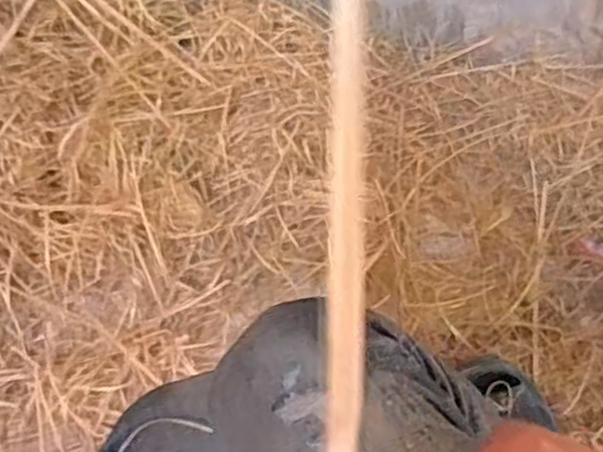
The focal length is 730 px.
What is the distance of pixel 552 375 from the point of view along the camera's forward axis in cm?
86.5

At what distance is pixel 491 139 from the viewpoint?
1.000 m

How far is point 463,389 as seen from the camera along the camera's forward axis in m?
0.498

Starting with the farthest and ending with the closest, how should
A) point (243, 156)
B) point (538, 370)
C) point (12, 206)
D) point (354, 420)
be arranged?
point (243, 156)
point (12, 206)
point (538, 370)
point (354, 420)

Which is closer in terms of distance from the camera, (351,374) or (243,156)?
(351,374)

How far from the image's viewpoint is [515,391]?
0.813 meters

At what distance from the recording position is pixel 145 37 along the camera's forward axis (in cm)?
105.4

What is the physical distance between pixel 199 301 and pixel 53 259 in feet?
0.609

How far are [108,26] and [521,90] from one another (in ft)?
1.917

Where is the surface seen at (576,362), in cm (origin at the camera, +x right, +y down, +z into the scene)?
(34.1, 17.1, 86.6)

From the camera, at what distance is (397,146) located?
1.039 meters

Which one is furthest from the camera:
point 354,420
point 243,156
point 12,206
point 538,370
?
point 243,156

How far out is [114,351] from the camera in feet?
3.078

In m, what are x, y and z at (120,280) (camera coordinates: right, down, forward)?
(-0.229, 0.071, 0.993)

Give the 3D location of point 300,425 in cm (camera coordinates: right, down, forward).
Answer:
(0.1, 11.2, 41.3)

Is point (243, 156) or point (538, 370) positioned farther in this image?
point (243, 156)

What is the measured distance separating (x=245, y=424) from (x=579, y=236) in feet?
2.126

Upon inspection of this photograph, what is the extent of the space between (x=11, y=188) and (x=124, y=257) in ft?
0.513

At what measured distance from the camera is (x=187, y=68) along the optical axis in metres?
1.068

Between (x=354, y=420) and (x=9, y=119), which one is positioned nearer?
(x=354, y=420)

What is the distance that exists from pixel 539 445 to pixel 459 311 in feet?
1.954

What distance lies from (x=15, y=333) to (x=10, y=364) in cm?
3.9

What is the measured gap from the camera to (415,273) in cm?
93.3
